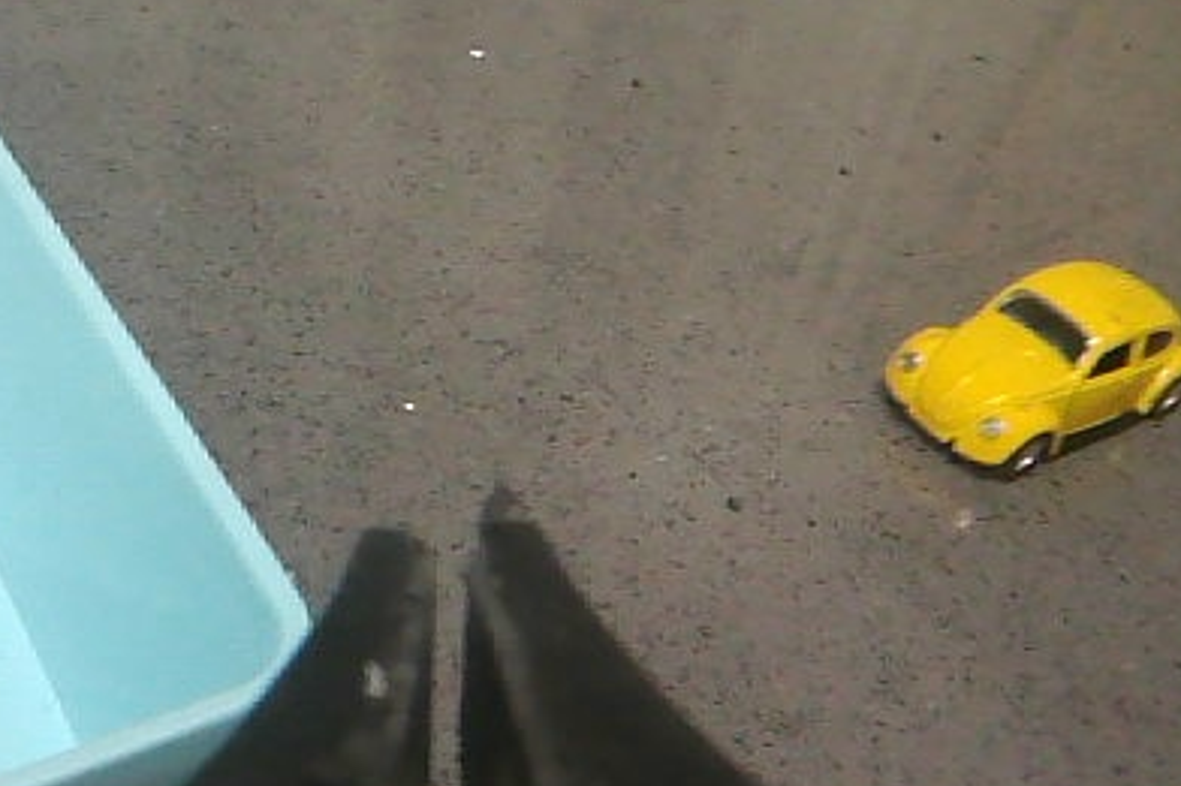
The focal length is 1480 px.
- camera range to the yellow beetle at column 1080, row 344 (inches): 17
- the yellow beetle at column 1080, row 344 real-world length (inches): 3
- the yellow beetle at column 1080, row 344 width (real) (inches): 2
